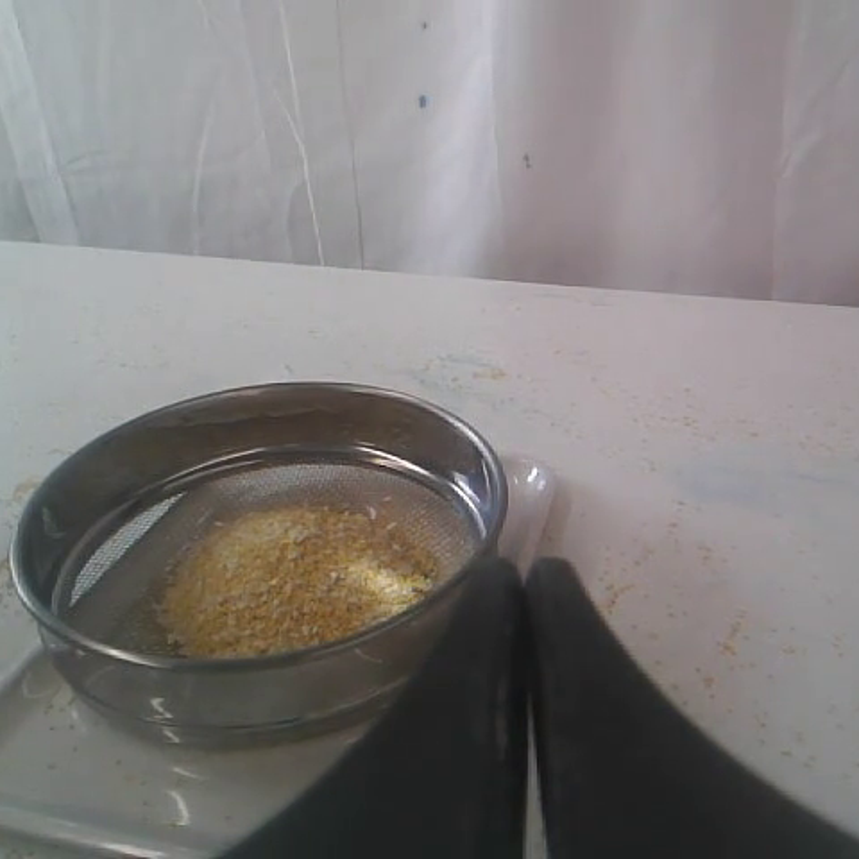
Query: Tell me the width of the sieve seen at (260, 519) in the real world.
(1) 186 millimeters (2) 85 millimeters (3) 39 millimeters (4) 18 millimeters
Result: 1
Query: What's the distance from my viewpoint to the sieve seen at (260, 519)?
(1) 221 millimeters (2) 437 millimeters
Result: 2
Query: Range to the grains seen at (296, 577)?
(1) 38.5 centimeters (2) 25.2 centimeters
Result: 1
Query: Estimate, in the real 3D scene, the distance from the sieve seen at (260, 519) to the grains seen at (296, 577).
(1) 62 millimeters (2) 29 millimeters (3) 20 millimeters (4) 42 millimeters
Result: 1
